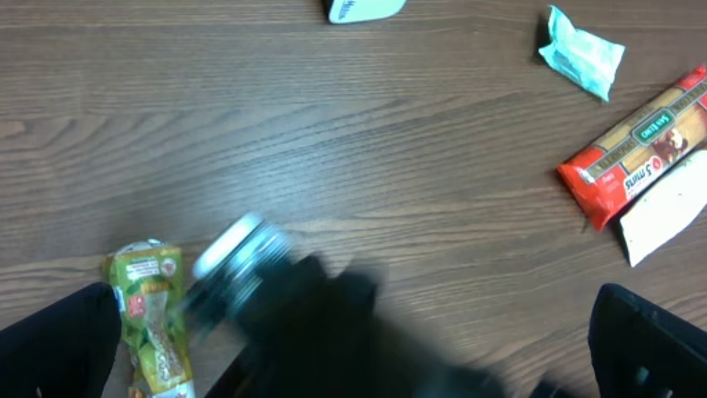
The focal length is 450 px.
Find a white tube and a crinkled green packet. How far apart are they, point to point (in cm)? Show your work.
White tube: pixel (671, 203), depth ~ 55.7 cm
Crinkled green packet: pixel (580, 54), depth ~ 56.8 cm
Offset across the image ~ 21.9 cm
Depth offset = 56.8 - 55.7 = 1.1 cm
Total distance = sqrt(offset across the image**2 + depth offset**2) = sqrt(21.9**2 + 1.1**2) = 21.9 cm
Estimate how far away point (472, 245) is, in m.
0.498
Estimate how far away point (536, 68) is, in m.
0.576
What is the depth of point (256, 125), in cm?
45.2
